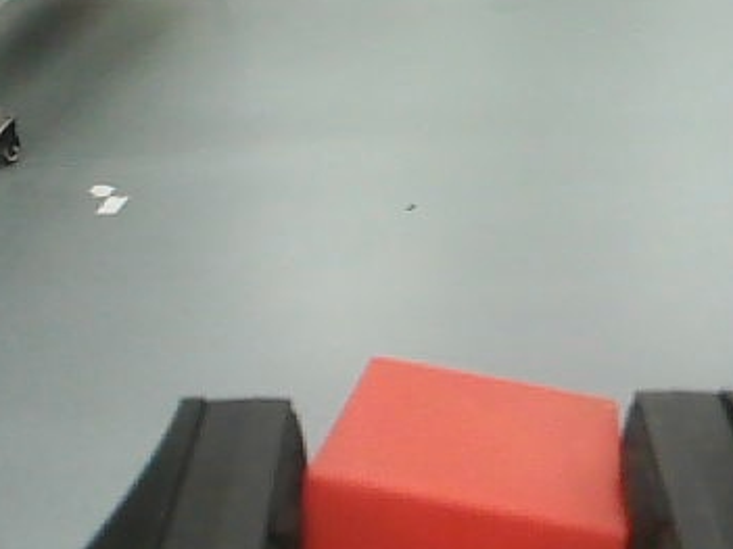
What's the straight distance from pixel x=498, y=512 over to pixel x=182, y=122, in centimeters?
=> Approx. 249.0 centimeters
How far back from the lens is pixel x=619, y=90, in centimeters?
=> Approx. 223.3 centimeters
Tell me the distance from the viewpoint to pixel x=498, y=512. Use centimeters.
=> Approx. 10.6 centimeters
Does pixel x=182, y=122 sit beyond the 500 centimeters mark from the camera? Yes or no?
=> No
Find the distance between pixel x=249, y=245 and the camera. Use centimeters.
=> Approx. 202.1 centimeters
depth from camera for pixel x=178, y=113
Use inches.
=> Approx. 100.8 inches
